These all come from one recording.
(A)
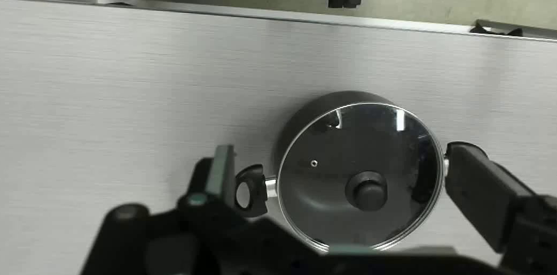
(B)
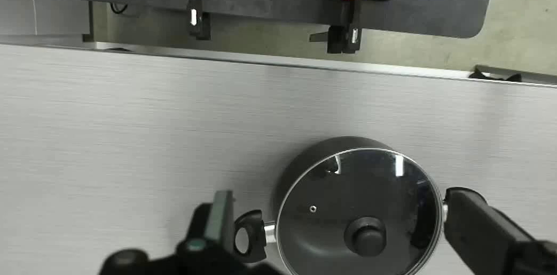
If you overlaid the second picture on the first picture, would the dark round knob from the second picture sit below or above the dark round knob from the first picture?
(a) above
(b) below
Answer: (b)
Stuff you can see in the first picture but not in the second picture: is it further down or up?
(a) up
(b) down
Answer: (b)
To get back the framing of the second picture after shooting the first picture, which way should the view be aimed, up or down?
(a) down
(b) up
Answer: (b)
